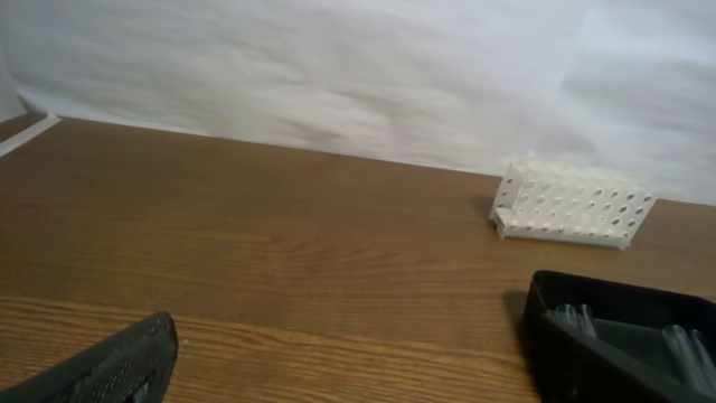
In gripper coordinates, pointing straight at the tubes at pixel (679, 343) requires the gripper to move down.
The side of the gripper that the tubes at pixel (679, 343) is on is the right.
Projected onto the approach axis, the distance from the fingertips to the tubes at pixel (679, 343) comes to 0.183 m.
